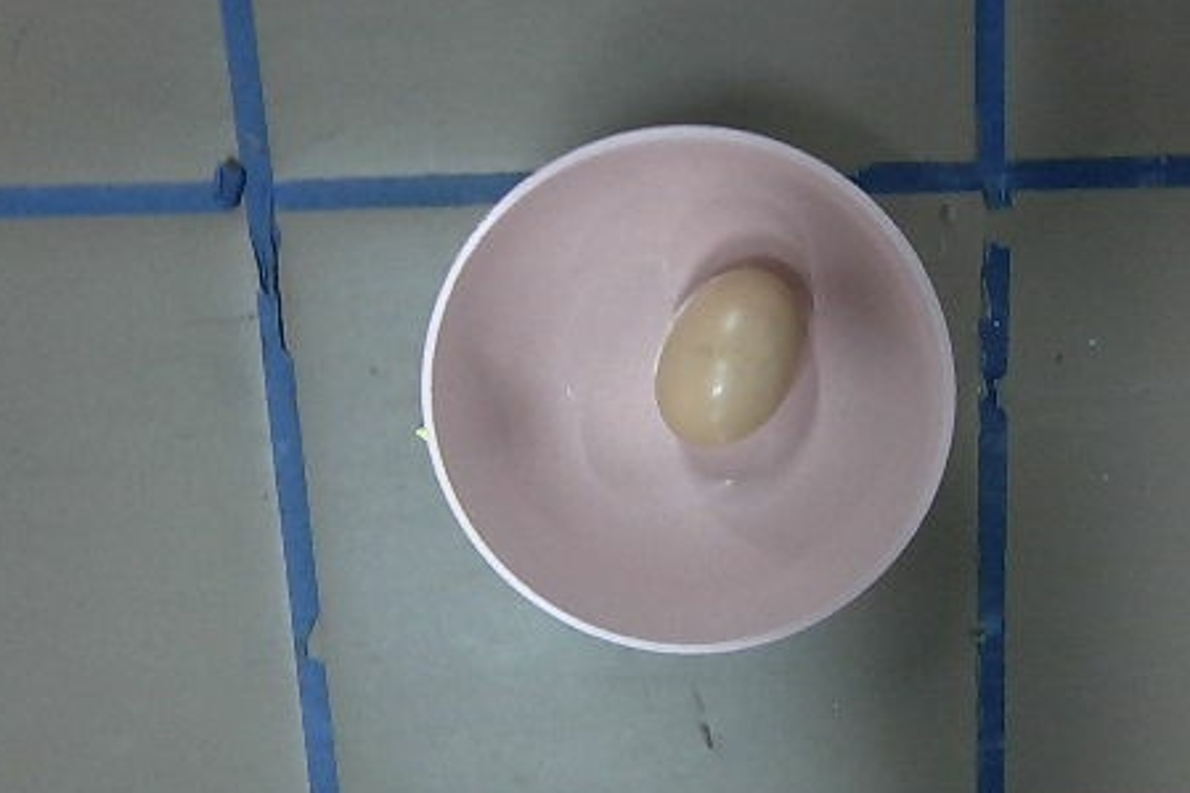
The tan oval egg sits 37.5 cm from the camera.
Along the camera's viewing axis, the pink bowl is 39.2 cm out.
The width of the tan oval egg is 4.2 cm.
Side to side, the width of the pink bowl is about 14.9 cm.
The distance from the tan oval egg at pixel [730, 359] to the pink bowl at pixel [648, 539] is 6.5 cm.
